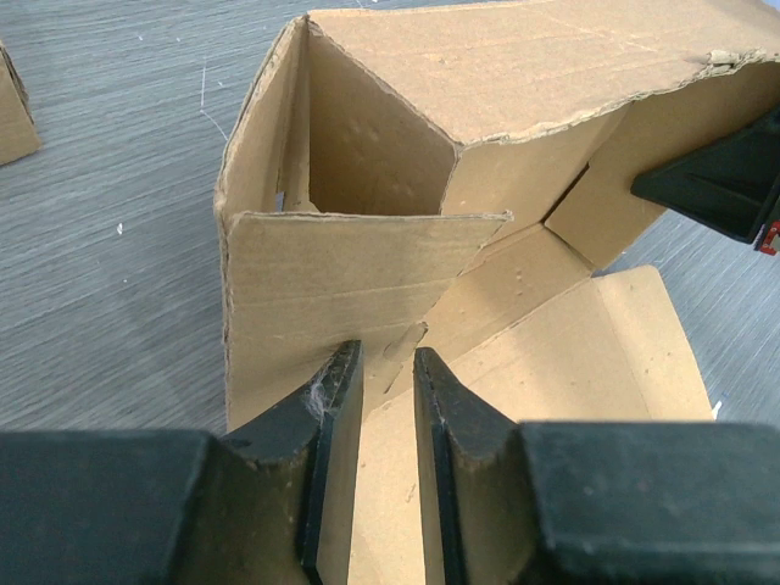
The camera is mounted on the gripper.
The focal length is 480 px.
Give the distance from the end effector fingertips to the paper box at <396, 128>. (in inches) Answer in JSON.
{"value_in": 2.7}
